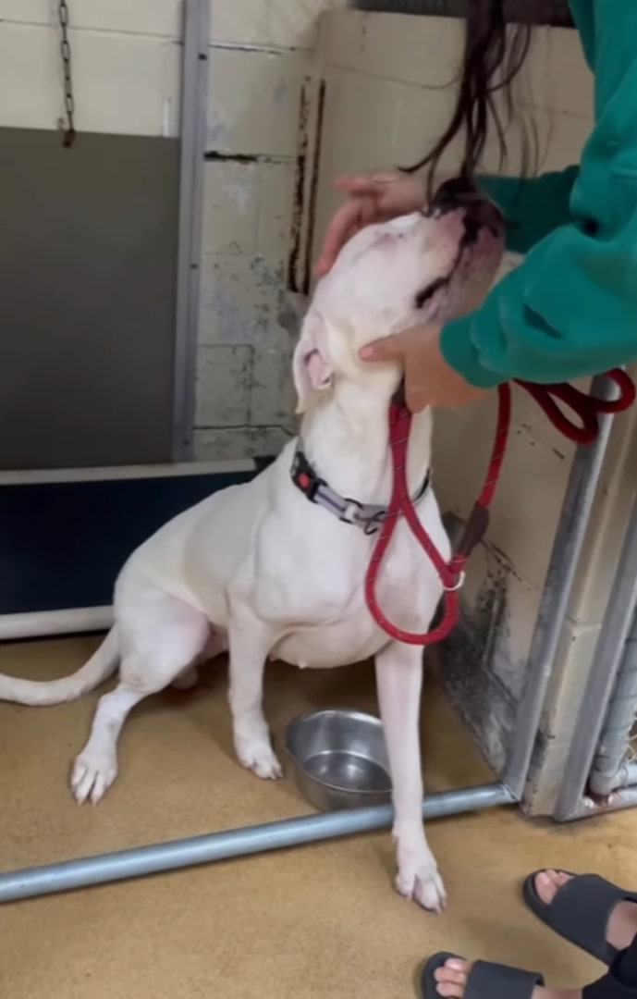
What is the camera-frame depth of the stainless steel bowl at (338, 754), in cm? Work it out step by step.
Edges: (289, 759), (387, 759)
Physical span across the line of sight ~ 19.0 cm
Span in pixels = 387 - 289 = 98 px
Focal length ~ 1020 px
Distance = focal length * physical span / span in pixels = 1020 * 19.0 / 98 = 197.8 cm
